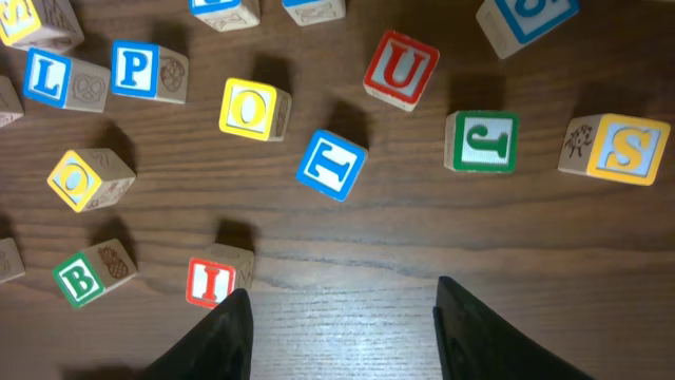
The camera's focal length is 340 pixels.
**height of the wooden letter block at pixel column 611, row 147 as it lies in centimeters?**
It's 3.1 cm tall.

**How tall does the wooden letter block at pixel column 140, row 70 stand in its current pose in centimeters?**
It's 3.0 cm tall.

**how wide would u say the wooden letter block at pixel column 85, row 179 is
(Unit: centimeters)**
I'd estimate 4.2 cm.

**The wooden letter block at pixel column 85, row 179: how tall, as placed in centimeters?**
I'd say 3.1 cm.

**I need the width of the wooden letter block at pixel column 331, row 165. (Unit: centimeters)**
Around 3.0 cm, I'd say.

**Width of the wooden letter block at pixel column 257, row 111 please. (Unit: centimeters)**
I'd put it at 3.9 cm.

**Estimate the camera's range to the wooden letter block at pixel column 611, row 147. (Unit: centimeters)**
It's 16.2 cm away.

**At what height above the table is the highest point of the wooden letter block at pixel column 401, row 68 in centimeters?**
Its top is 3.0 cm up.

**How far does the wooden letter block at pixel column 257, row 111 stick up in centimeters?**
It's 3.1 cm tall.

